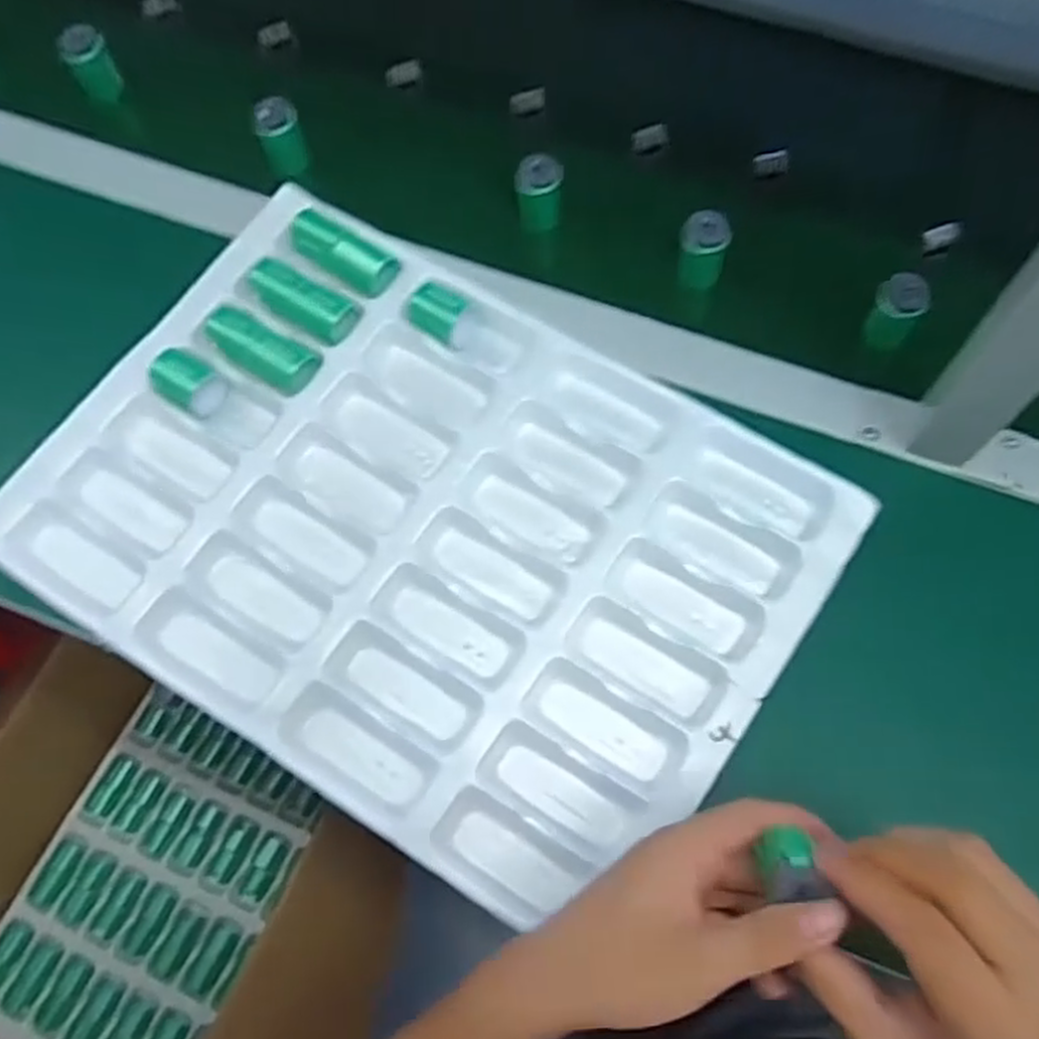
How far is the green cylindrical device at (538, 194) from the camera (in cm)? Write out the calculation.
Edge pixels: (538, 153), (538, 235)
Actual size ≈ 5.7 cm
Apparent size = 235 - 153 = 82 px
Focal length ≈ 790 px
Depth = focal length × actual size / apparent size = 790 × 5.7 / 82 = 54.9 cm
